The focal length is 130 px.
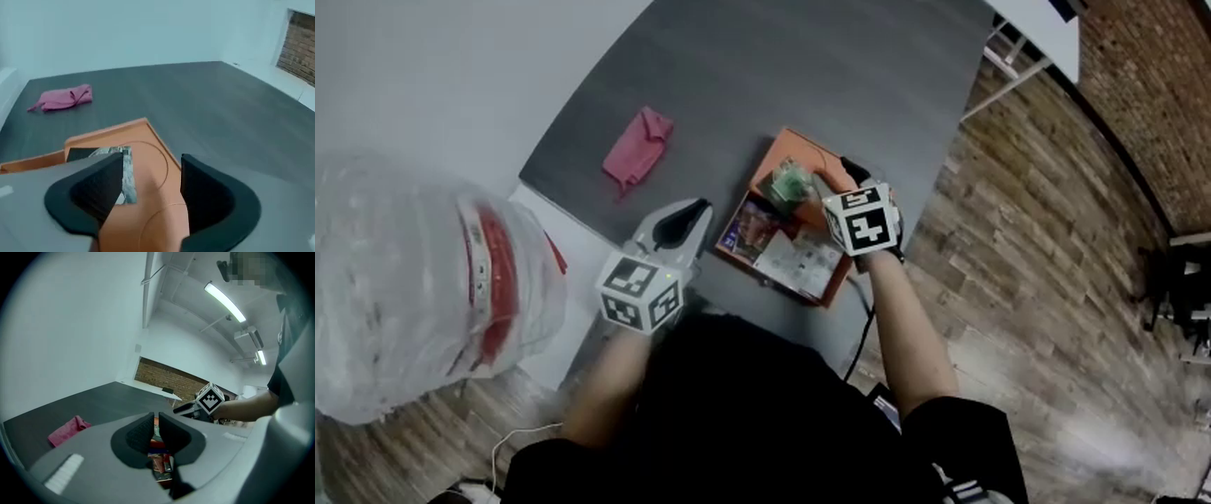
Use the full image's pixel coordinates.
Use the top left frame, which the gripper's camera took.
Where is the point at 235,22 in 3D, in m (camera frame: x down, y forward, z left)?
(-0.698, 0.691, -0.576)

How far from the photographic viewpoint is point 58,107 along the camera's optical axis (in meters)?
0.32

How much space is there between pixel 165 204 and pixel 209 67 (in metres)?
0.77

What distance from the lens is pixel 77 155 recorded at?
173mm

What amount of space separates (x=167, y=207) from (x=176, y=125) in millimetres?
222

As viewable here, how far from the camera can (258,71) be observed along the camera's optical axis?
79.4 cm

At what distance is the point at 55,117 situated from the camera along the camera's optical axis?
1.012ft

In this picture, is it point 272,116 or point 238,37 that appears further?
point 238,37

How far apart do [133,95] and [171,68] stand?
0.32 m

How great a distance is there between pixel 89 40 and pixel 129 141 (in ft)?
1.61

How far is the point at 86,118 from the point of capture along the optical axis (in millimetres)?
326

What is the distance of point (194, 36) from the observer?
0.64 metres

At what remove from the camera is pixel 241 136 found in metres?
0.33

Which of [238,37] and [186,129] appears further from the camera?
[238,37]

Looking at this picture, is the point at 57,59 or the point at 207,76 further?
the point at 207,76

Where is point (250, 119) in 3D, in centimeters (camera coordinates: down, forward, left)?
(-0.8, 38.5, -29.5)

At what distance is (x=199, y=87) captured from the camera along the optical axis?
0.51 meters

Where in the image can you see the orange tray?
(146, 250)
